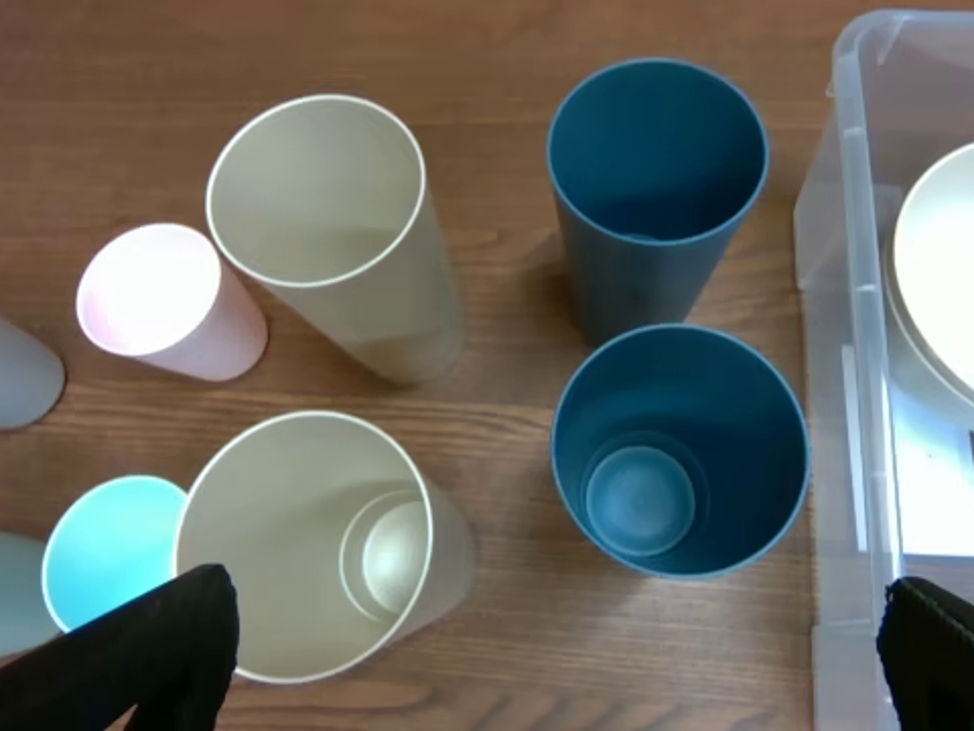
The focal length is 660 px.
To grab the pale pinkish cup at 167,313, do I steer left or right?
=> Left.
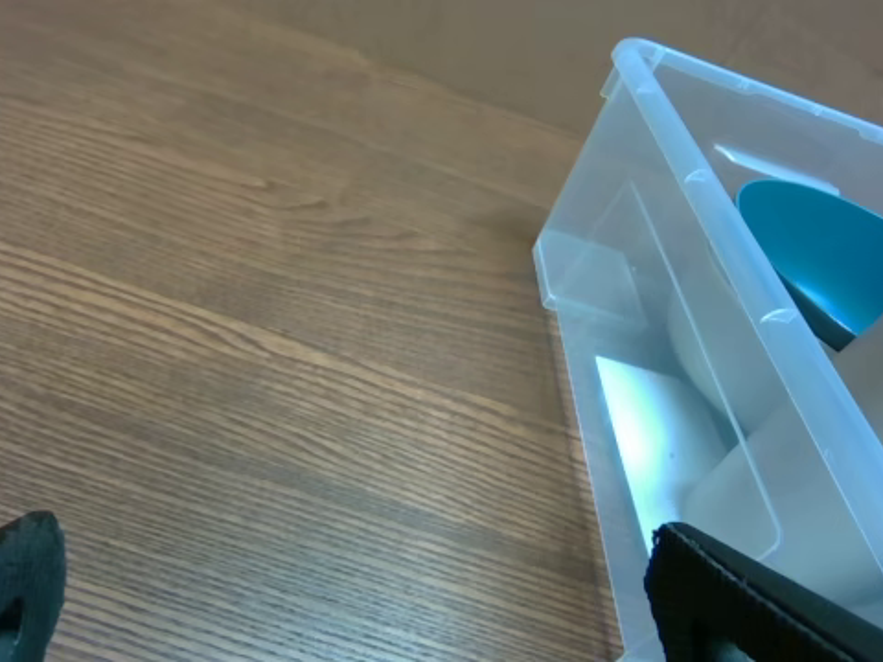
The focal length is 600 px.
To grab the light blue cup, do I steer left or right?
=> Right.
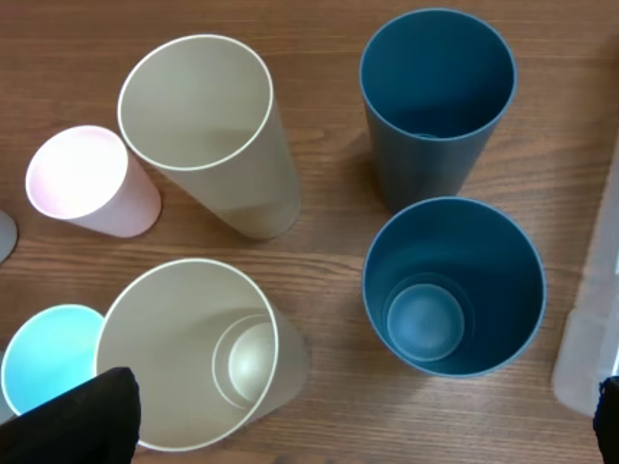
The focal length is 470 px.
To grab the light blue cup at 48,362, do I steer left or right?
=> Left.
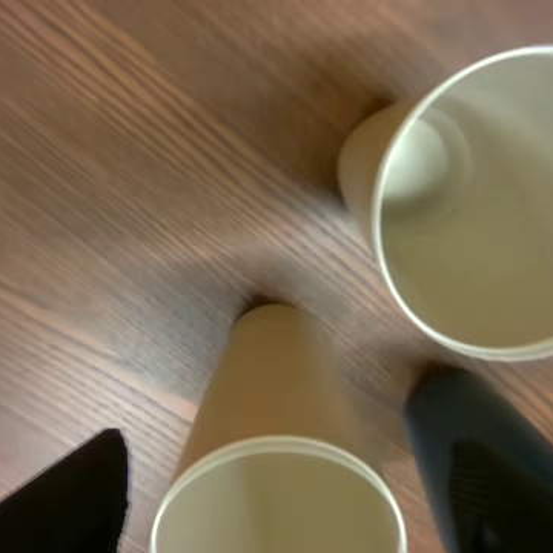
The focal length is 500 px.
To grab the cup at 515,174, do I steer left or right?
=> Right.
